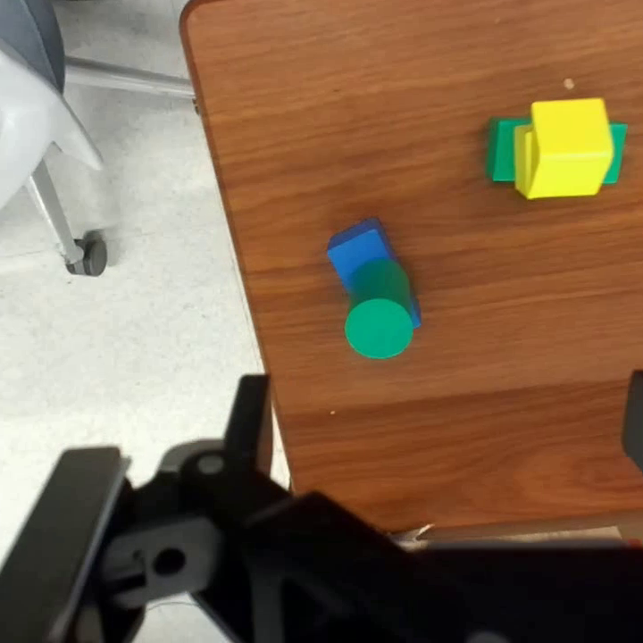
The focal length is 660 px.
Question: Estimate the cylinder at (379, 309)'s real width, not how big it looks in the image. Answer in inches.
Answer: Best guess: 1.0 inches.

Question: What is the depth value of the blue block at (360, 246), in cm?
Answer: Close to 33.6 centimeters.

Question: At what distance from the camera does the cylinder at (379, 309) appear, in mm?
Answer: I'd estimate 280 millimeters.

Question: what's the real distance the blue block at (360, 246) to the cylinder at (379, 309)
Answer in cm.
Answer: roughly 6.5 centimeters

